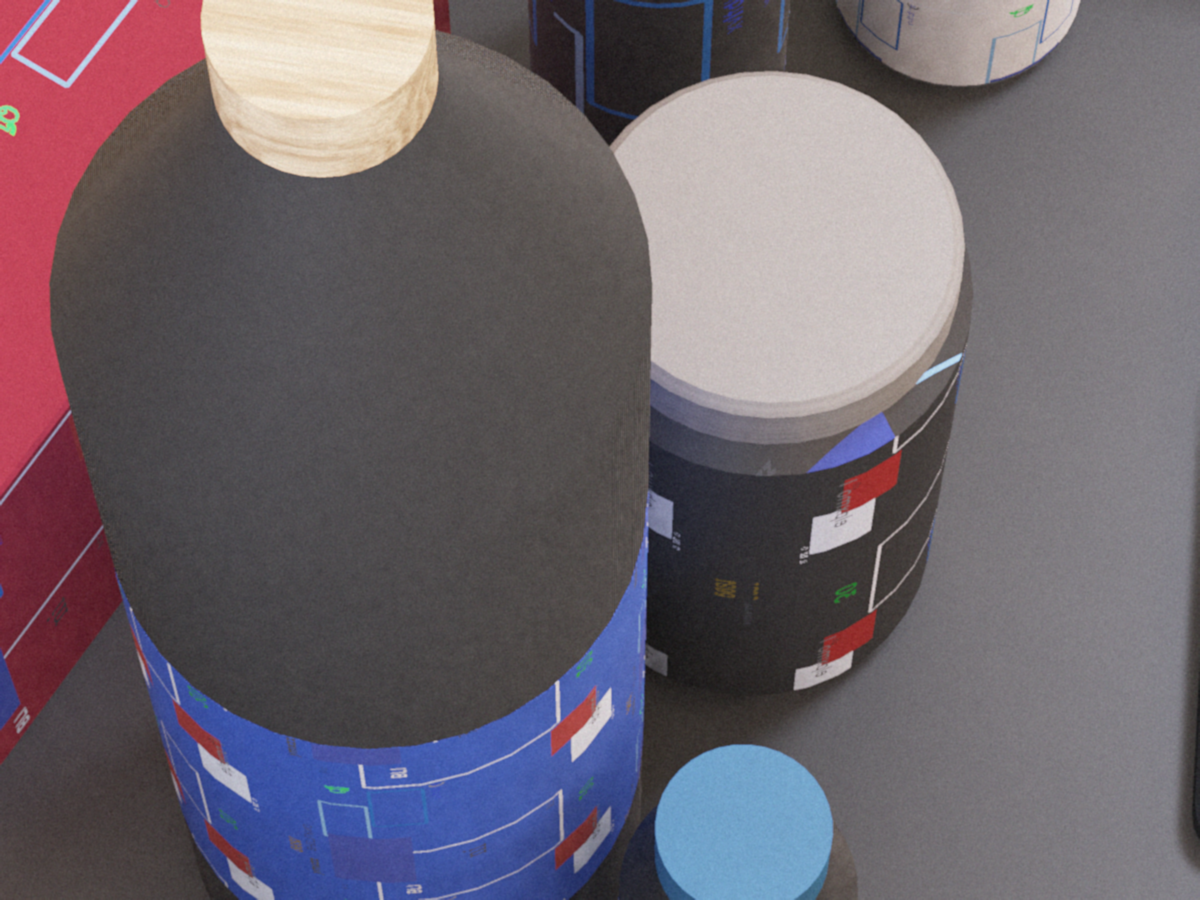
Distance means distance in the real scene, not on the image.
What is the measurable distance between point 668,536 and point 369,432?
191 mm

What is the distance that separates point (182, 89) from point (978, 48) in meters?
0.316

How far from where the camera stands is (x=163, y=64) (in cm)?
79.3

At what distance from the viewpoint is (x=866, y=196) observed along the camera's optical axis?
73.8 centimetres

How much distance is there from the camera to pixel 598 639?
0.683 metres

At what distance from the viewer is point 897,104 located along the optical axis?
2.944 ft

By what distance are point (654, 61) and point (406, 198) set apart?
0.889 ft

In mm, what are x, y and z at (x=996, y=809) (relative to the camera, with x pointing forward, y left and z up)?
(834, -78, -70)

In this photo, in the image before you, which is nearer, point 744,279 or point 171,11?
point 744,279

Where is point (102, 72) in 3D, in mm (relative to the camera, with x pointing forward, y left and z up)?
(792, 92, 70)

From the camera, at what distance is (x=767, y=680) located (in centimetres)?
83.1

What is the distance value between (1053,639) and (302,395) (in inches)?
11.69

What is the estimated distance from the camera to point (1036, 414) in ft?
2.850

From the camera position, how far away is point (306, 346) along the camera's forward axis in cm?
58.1

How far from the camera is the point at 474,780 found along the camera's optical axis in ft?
2.288

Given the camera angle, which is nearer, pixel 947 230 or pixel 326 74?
pixel 326 74

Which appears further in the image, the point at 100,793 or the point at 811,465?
the point at 100,793

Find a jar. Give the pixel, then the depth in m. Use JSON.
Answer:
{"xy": [791, 374], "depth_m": 0.724}
